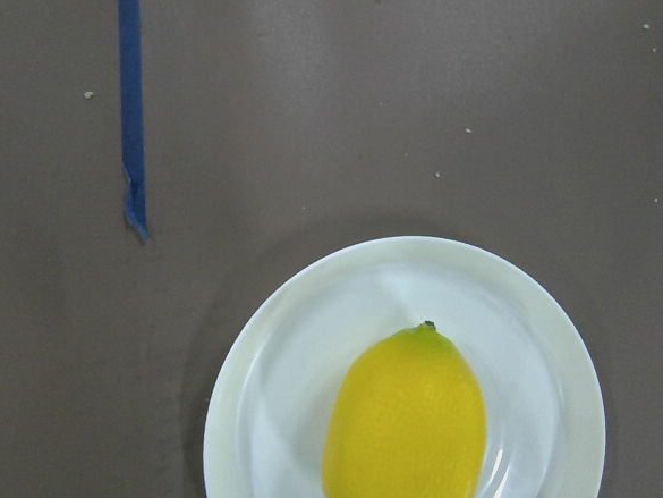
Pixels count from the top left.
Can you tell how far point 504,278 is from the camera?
Point 504,278 has a depth from the camera of 25.1 cm.
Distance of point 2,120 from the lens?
From the viewpoint of this photo, point 2,120 is 23.6 cm away.
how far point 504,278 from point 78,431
The 3D distance between point 504,278 and point 78,431 comes to 20.9 cm.
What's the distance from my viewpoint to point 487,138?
Along the camera's viewing axis, point 487,138 is 26.8 cm out.
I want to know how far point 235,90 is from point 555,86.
As the crow flies, point 235,90 to point 555,86 is 16.4 cm.
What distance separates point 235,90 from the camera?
From the look of it, point 235,90 is 25.1 cm from the camera.
